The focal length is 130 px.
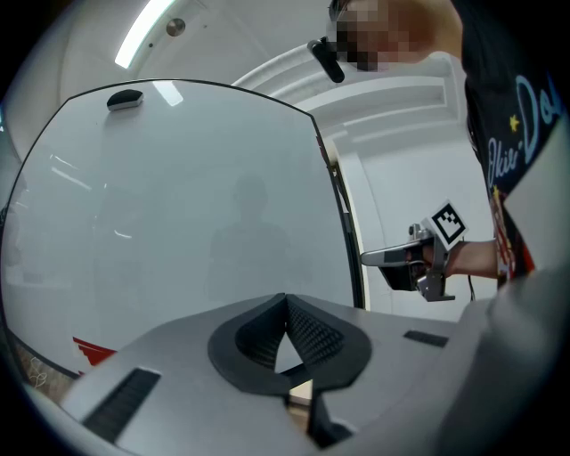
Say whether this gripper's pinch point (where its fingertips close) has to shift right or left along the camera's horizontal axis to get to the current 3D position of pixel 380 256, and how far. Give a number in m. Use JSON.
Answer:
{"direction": "right", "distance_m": 0.149}

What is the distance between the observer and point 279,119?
410 millimetres

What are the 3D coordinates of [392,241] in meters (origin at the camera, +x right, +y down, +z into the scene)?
(0.547, 0.073, 0.574)

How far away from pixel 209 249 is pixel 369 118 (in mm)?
1184

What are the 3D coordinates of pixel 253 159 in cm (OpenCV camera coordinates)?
(-8.0, -17.4, 31.9)

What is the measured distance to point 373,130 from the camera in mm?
674

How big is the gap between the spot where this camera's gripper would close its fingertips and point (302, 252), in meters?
0.21

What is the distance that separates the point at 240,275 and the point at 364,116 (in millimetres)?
1193

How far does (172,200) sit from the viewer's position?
0.21m

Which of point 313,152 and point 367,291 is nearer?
point 313,152

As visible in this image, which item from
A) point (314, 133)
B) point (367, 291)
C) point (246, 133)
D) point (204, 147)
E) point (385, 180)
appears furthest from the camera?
point (385, 180)

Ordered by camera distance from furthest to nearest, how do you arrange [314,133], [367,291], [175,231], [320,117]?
[320,117]
[367,291]
[314,133]
[175,231]

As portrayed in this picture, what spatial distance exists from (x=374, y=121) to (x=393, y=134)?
161mm

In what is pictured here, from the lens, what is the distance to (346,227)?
40.8cm

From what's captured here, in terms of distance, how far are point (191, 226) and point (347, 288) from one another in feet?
1.40

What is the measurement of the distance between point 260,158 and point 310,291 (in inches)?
14.16

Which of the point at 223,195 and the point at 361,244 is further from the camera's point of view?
the point at 361,244

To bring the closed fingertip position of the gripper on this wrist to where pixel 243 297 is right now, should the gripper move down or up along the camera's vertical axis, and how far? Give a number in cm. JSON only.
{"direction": "down", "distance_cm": 8.0}

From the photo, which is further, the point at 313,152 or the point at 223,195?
the point at 313,152

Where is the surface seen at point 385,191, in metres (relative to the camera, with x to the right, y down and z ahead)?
(0.547, -0.194, 0.618)

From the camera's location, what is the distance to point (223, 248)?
240mm

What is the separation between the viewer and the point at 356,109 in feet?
2.33

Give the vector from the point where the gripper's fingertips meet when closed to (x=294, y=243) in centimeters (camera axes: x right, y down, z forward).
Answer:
(1.5, -1.5, 20.5)

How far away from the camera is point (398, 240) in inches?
22.09

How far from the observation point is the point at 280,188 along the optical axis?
1.101ft

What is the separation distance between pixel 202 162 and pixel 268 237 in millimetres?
225

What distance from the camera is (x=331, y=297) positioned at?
1.067ft
